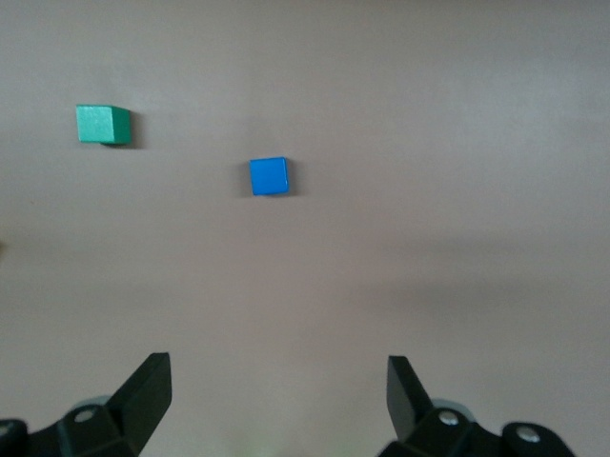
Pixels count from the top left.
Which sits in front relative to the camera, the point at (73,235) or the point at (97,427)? That's the point at (97,427).
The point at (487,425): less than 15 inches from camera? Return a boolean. false
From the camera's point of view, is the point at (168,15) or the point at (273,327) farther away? That's the point at (273,327).
